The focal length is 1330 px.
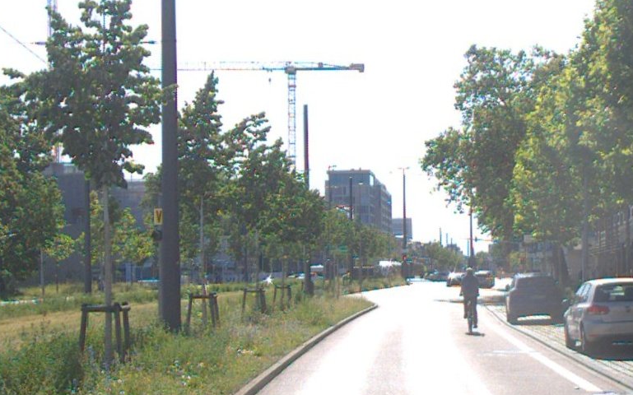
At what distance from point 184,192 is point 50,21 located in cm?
1160

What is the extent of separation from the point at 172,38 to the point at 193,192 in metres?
6.18

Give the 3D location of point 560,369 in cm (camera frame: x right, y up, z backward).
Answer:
(426, -286, -2297)

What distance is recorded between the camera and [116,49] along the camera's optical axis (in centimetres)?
1951

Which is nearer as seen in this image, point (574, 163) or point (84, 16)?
point (84, 16)

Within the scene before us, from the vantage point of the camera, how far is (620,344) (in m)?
29.1

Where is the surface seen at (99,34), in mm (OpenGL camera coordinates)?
(-3133, 2227, -19556)

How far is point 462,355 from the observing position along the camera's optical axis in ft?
87.5

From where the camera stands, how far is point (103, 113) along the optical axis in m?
19.5

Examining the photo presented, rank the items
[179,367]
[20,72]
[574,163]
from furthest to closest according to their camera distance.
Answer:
[574,163], [20,72], [179,367]

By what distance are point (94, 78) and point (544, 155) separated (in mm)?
32353

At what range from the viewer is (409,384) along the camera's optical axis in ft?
63.1

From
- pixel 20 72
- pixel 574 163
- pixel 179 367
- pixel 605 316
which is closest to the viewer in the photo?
pixel 179 367

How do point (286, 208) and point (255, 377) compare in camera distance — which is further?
point (286, 208)

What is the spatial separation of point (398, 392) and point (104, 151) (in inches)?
209

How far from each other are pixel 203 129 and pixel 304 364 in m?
8.48

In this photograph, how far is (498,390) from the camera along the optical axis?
18.7 metres

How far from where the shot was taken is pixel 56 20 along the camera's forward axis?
63.2ft

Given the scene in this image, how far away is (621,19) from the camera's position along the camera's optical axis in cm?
3104

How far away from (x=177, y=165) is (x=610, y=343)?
34.6ft

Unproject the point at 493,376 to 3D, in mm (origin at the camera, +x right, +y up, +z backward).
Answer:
(2833, -2732, -21082)

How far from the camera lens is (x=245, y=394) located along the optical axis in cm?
1615

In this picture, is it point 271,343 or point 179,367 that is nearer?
point 179,367
